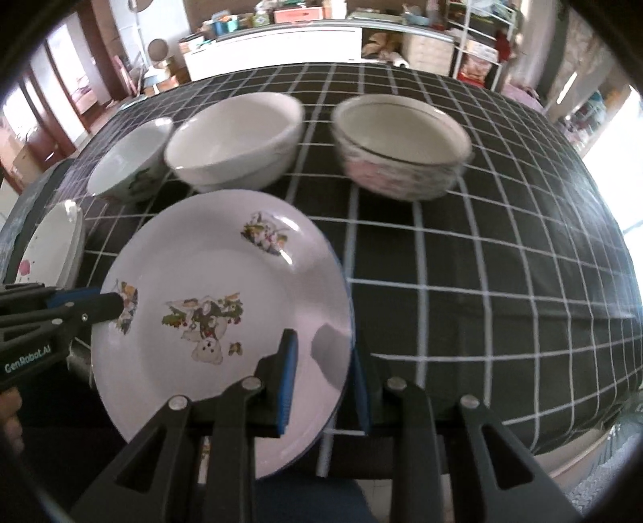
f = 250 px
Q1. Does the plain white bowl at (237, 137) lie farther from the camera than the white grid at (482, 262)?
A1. yes

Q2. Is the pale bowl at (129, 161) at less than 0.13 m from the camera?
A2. no

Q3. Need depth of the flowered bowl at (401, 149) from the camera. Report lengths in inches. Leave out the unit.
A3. 7.4

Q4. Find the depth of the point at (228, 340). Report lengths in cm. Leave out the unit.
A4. 14.6

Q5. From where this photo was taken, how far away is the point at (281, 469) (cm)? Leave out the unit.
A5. 8.8

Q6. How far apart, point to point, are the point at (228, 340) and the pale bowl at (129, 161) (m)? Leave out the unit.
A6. 0.258

